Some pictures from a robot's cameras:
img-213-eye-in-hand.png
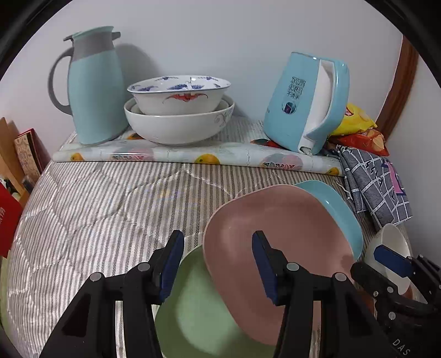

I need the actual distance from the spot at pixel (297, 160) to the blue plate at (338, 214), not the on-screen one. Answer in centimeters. Best guess: 11.6 cm.
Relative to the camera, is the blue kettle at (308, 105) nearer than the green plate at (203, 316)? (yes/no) no
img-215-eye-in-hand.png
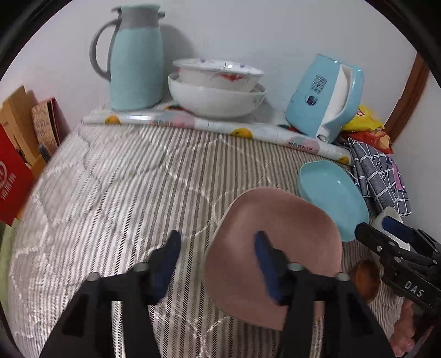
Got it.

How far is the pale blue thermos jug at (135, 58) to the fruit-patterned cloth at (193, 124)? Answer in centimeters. ~18.2 cm
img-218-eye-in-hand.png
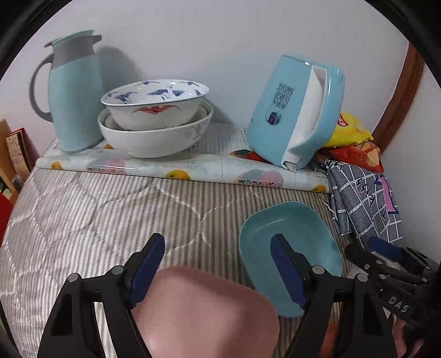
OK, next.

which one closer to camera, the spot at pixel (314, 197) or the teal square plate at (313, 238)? The teal square plate at (313, 238), by the look of it.
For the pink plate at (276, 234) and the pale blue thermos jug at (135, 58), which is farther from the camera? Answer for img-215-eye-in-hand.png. The pale blue thermos jug is the farther one.
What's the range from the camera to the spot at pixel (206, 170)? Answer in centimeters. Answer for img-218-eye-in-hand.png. About 24.4 cm.
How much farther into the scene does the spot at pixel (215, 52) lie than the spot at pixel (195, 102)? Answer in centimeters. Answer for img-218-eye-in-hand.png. Estimated 4.2 cm.
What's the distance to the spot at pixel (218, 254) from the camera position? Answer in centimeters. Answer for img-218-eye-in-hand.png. Depth: 19.7 cm.
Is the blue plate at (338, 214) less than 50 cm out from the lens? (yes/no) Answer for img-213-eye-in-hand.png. yes
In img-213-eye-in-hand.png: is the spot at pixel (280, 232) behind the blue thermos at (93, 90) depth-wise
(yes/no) no
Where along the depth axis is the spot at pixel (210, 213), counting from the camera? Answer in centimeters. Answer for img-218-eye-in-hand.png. 22.8 cm, roughly.
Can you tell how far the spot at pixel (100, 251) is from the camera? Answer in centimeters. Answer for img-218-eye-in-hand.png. The camera is 16.6 cm from the spot at pixel (100, 251).
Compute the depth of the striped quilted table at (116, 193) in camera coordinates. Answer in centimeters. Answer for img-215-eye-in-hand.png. It's about 19.5 cm away.
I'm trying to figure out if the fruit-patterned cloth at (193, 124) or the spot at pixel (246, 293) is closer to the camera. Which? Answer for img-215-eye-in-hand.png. The spot at pixel (246, 293), I think.
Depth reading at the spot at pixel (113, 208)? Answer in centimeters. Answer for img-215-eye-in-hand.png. Roughly 18.3 cm.
